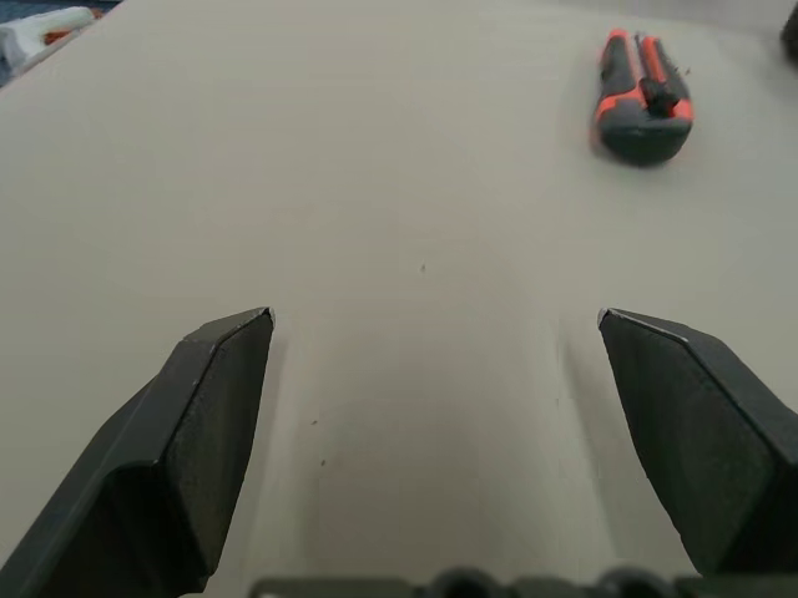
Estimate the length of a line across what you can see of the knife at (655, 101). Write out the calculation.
Real span ≈ 3.6 cm
Endpoints: (600, 95), (691, 105)
Span in the image = √((691 - 600)² + (105 - 95)²) = 92 px
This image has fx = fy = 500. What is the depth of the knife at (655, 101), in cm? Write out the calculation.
Distance = focal length × real span / span in the image = 500 × 3.6 / 92 = 19.6 cm
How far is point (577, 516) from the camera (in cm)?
10.0
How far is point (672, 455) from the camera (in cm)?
7.5
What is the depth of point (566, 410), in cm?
11.6
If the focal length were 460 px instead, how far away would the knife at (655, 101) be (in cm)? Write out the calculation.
Distance = focal length × real span / span in the image = 460 × 3.6 / 92 = 18.0 cm
